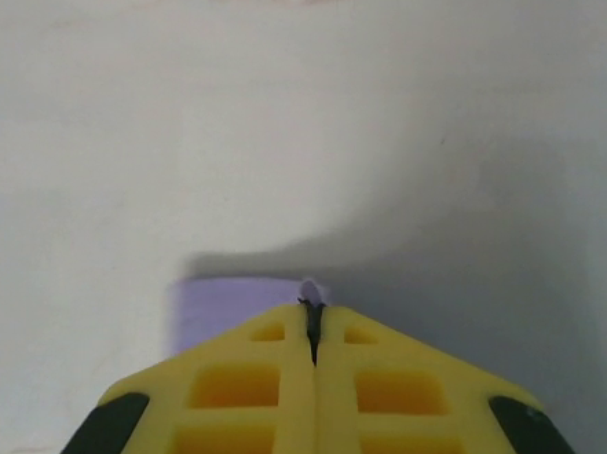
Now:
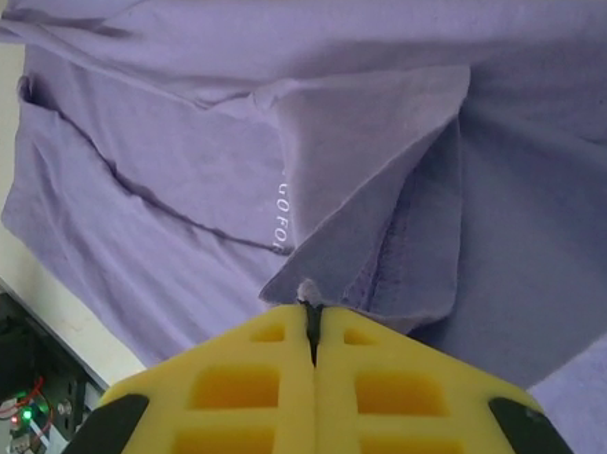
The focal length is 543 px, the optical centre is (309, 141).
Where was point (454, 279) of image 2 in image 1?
out of view
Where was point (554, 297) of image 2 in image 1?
out of view
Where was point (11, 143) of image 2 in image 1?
out of view
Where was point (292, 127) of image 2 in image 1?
out of view
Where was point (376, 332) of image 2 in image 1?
on the gripper
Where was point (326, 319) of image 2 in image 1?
on the gripper
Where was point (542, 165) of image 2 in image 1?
out of view
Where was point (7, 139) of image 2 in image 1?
out of view
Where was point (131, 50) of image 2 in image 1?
out of view
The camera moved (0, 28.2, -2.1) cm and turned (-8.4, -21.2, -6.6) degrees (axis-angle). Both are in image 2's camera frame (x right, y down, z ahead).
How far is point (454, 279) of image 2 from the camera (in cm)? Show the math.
Match in image 1: out of view, so can't triangulate
Depth ~ 20.5 cm
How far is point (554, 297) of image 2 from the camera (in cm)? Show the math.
Match in image 1: out of view, so can't triangulate
Depth ~ 19.4 cm
